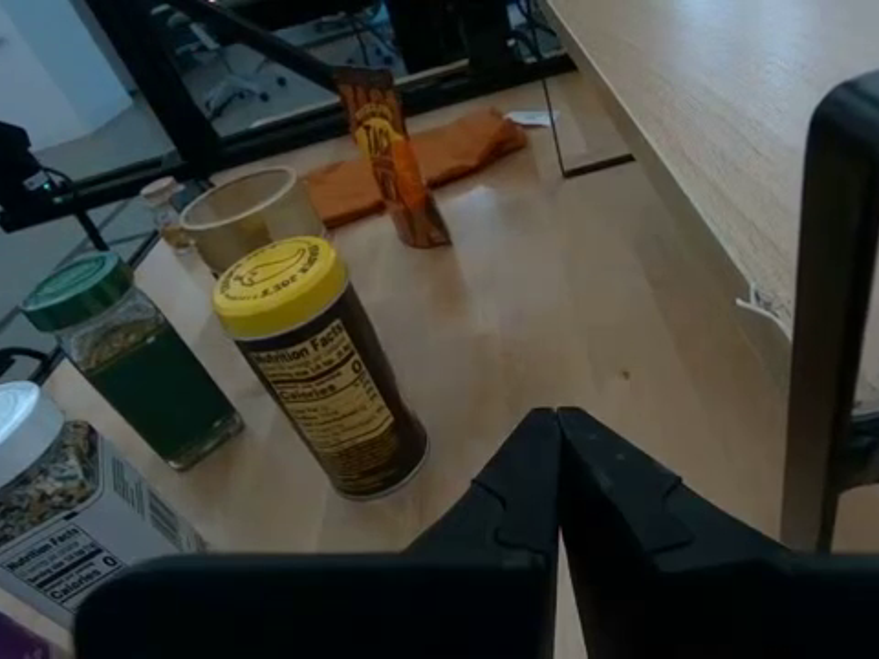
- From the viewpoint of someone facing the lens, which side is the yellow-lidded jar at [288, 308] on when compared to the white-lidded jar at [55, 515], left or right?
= left
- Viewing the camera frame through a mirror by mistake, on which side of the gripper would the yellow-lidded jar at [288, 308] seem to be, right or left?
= right
